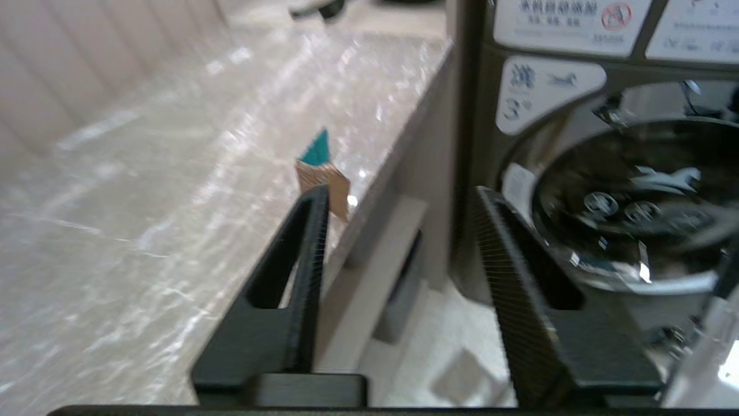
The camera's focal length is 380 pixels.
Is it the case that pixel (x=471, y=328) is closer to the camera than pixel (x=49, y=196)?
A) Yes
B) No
B
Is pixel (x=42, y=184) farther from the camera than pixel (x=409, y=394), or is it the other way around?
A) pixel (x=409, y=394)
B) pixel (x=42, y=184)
A
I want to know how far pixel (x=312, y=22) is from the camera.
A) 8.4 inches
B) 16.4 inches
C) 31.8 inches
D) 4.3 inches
C
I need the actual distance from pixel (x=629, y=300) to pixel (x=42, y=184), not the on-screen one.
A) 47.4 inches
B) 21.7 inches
A
